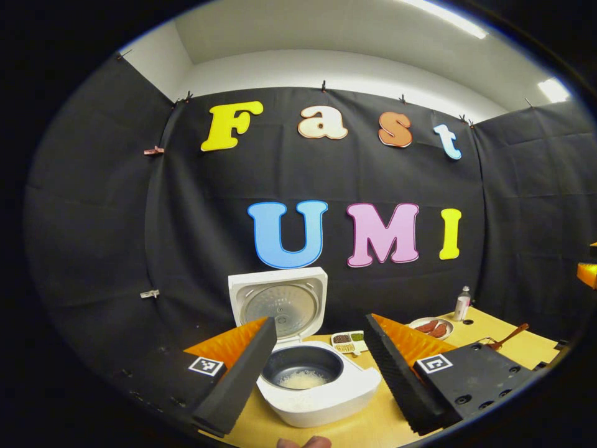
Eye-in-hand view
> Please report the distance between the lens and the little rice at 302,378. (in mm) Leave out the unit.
383
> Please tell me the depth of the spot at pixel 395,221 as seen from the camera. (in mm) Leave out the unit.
797
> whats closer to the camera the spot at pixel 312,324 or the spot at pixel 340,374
spot at pixel 340,374
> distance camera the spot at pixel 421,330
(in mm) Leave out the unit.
591
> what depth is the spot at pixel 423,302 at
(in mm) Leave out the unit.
770
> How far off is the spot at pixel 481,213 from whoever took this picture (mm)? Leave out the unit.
796
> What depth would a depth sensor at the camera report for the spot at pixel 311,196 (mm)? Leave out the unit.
807
